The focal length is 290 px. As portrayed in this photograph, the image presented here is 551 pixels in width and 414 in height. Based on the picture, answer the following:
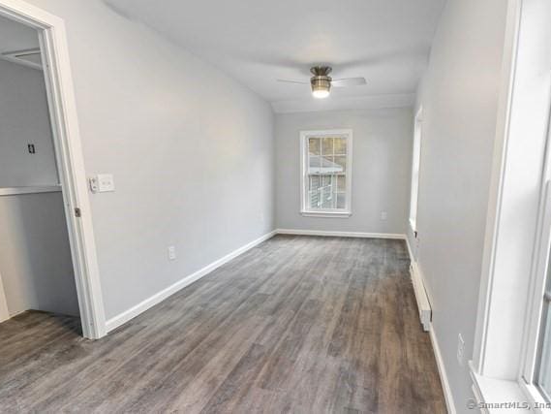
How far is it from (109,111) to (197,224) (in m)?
1.45

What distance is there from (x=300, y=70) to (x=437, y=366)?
3.21 meters

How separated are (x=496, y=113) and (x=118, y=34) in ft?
8.31

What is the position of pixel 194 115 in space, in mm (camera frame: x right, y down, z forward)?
(-880, -984, 3115)

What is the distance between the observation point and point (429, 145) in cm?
255

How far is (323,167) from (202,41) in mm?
3229

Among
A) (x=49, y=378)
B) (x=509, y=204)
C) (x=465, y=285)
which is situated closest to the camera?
(x=509, y=204)

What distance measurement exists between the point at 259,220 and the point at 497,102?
4.11 m

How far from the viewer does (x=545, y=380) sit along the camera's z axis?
90 centimetres

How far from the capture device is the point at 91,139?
80.3 inches

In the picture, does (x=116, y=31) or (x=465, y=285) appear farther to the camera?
(x=116, y=31)

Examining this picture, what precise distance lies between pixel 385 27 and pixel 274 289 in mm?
2633

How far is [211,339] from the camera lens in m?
2.11

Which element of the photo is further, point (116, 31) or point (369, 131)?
point (369, 131)

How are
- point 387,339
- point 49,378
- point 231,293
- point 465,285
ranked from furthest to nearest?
1. point 231,293
2. point 387,339
3. point 49,378
4. point 465,285

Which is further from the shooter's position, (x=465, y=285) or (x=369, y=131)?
(x=369, y=131)

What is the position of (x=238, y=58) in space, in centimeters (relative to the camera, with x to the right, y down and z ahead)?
(-40, -162, 314)

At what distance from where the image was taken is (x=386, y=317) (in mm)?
2385

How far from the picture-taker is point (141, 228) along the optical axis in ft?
8.22

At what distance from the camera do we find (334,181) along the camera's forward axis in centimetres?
539

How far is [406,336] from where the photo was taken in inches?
82.6

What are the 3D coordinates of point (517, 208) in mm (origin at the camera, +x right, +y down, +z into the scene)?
(775, 7, 909)

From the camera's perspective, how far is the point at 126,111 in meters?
2.31
